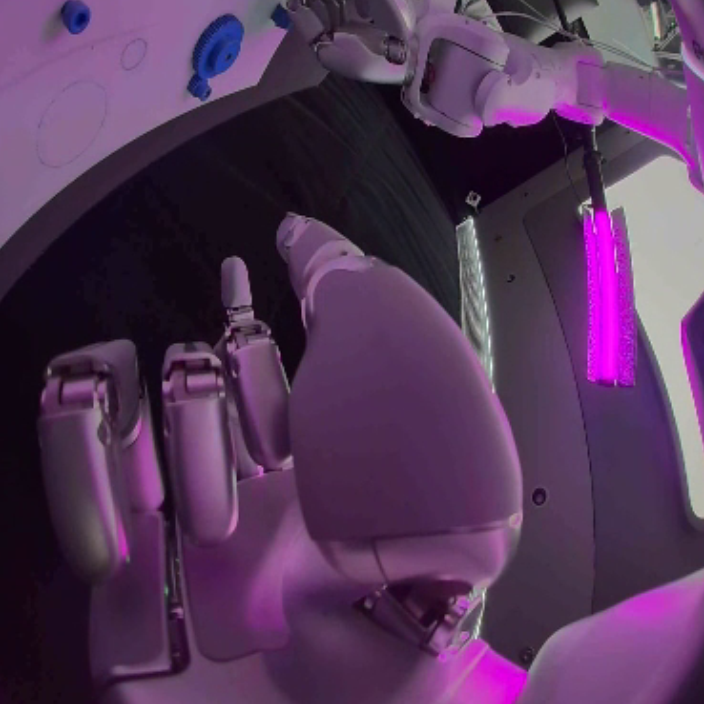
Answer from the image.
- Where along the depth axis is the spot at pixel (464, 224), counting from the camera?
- 2.61 meters
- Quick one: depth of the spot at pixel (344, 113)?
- 1.39 meters
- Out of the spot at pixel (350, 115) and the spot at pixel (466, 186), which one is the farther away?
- the spot at pixel (466, 186)
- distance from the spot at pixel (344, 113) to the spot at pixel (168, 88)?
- 1.63 meters
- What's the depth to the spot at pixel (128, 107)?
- 0.12 meters
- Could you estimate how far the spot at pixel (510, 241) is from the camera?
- 1.95 meters
